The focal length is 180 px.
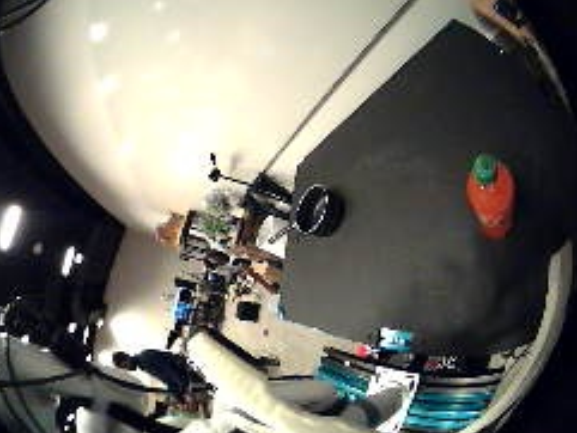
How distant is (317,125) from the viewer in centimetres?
91.3

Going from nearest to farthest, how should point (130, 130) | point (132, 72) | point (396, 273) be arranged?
1. point (396, 273)
2. point (132, 72)
3. point (130, 130)

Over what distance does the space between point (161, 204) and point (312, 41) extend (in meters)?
2.750

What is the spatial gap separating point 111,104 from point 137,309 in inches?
253.88

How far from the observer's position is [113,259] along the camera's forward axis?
434.6cm

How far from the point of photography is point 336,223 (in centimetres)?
66.7

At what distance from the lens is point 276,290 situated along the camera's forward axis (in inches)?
88.87

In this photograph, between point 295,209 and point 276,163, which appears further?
point 276,163

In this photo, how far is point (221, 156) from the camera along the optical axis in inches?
48.34

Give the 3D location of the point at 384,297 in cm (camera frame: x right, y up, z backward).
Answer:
(24.7, -20.4, -42.2)

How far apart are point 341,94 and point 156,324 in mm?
7119

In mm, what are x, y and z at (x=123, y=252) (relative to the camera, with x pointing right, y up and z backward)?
(-5582, -1375, -4608)

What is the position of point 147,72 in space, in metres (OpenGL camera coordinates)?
(-0.711, 0.768, -0.591)

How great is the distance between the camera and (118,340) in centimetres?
353.7

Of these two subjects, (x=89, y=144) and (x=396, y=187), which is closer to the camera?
(x=396, y=187)

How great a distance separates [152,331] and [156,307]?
86.9 cm

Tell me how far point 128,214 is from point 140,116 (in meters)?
3.799

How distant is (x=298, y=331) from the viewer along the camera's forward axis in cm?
185.9

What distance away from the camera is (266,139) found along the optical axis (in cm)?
104.7

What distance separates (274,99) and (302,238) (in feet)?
2.254

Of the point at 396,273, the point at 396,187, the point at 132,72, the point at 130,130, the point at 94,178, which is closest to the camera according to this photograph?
the point at 396,273

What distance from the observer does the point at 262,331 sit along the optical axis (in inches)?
98.92

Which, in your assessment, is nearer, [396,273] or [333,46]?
[396,273]
